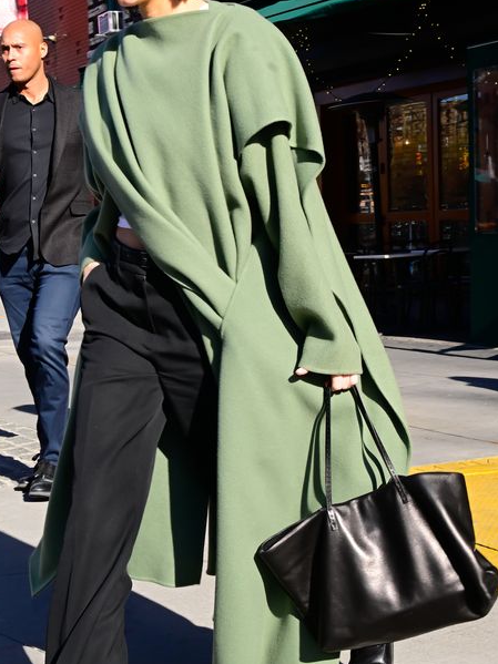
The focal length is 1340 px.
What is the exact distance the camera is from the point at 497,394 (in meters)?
9.42

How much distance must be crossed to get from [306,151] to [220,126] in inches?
8.4

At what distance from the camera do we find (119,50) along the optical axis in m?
3.19

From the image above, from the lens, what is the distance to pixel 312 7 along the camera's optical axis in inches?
589

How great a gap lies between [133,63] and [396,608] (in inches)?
54.4

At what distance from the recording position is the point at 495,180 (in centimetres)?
1290

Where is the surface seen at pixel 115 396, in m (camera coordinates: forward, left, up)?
(3.10, 0.31, -0.15)

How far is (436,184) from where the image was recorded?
56.9 feet

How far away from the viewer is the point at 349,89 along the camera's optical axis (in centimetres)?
1813

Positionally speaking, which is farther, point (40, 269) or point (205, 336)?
point (40, 269)

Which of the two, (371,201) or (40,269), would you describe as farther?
(371,201)

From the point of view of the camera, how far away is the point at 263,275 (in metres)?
3.08

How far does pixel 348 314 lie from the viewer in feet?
10.2

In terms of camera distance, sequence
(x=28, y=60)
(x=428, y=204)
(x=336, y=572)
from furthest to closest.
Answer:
(x=428, y=204) → (x=28, y=60) → (x=336, y=572)

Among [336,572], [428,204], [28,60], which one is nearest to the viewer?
[336,572]

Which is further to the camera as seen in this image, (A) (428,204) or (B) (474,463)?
(A) (428,204)

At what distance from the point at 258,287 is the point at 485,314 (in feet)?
33.5

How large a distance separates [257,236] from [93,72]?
0.58 metres

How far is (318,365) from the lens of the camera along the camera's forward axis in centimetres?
299

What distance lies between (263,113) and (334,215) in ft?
53.5

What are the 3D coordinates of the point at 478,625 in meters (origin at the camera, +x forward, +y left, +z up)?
(4.22, -0.72, -0.92)

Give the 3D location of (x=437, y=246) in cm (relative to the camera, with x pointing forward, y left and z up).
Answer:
(1611, -225, 102)

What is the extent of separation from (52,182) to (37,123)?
0.30 m
